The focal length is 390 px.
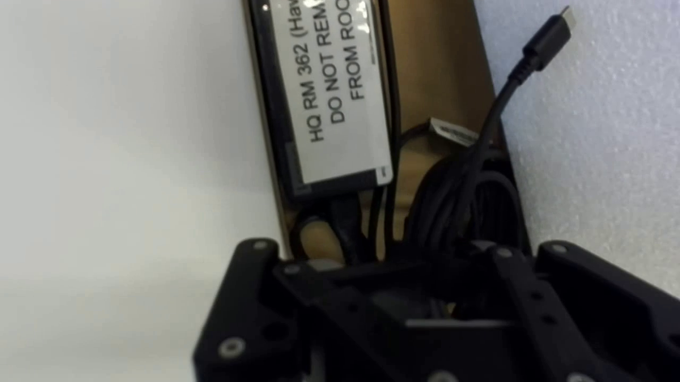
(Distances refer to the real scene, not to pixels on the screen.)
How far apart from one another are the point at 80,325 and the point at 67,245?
0.041m

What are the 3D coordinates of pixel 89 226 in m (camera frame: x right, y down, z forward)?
(-0.121, 0.016, 0.187)

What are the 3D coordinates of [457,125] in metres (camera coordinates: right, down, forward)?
(0.060, -0.036, 0.205)

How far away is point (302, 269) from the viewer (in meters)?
0.115

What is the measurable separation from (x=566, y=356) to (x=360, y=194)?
0.440ft

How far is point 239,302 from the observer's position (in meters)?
0.100

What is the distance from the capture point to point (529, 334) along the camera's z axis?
0.287 feet

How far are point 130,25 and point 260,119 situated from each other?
7.0cm

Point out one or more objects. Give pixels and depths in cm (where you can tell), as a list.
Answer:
- black charging cable (447,201)
- black power brick (340,186): 18.7 cm
- white label (335,90)

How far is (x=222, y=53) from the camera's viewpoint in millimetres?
185

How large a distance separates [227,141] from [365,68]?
7.6 cm

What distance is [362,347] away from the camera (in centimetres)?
8.5

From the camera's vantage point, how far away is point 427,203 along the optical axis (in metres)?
0.167

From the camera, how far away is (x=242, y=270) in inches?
4.57

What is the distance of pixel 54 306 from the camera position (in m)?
0.189

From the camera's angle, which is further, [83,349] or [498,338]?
[83,349]
